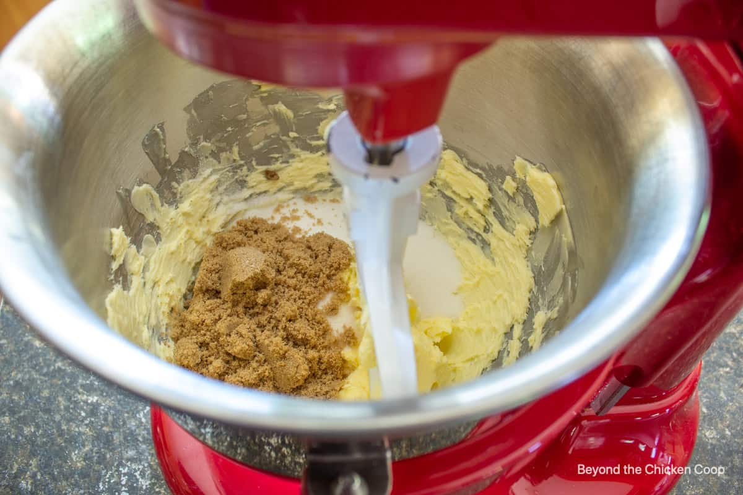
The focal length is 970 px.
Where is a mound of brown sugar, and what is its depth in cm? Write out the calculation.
Location: (267, 312)
Opposite edges: (227, 382), (313, 234)
Size in the image = sqrt((313 - 227)^2 + (382 - 234)^2) = 171 px
Real size: about 7.0 cm
Depth = focal length * real size / size in the image = 970 * 7.0 / 171 = 39.7 cm
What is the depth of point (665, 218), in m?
0.260
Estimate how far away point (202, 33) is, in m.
0.215
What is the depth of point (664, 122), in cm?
27.3
